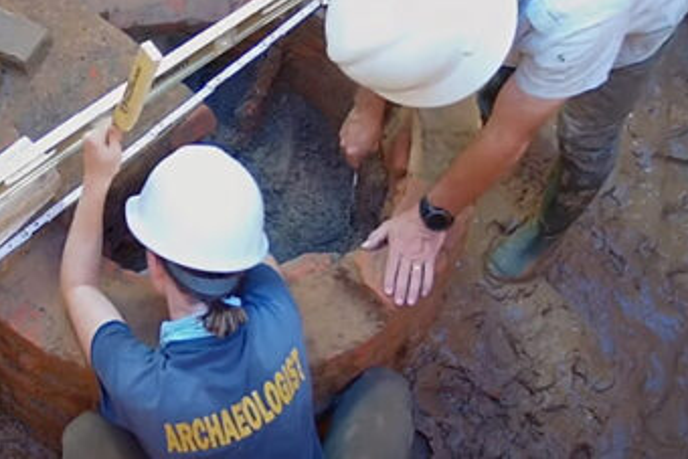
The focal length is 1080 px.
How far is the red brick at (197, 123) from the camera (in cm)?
320.9
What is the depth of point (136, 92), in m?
2.342
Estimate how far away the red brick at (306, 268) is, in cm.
293.4
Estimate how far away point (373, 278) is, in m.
2.869
